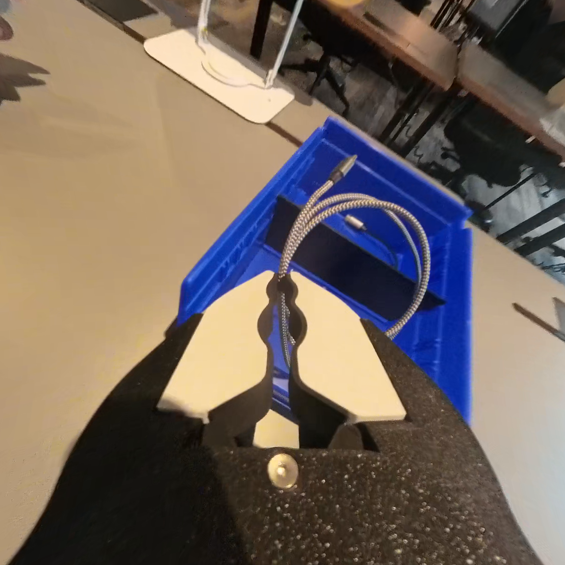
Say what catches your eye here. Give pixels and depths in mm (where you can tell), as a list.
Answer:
- blue bin (452,315): 244 mm
- dark divider (339,259): 279 mm
- grey braided usb cable (406,229)

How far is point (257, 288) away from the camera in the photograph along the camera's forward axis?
0.352 ft

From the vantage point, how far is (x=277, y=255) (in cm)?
31.3

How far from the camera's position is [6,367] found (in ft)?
0.609

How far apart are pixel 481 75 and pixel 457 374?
1724 mm

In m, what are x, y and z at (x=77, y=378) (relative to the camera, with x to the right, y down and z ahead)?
(-0.159, 0.075, 0.196)

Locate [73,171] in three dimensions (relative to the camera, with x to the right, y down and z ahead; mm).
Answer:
(-223, -118, 278)

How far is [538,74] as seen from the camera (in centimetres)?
161.8

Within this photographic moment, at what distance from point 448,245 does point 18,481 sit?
43.8cm

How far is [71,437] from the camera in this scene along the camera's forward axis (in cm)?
17.9

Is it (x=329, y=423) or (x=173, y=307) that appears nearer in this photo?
(x=329, y=423)

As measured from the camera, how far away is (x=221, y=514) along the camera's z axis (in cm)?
4.2

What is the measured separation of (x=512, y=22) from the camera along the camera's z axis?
1588 mm

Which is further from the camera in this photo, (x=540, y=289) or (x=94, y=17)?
(x=540, y=289)

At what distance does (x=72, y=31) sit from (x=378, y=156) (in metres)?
0.471

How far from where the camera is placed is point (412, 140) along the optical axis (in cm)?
176.8

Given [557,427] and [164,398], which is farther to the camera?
[557,427]

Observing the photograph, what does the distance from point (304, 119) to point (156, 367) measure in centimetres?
53.2
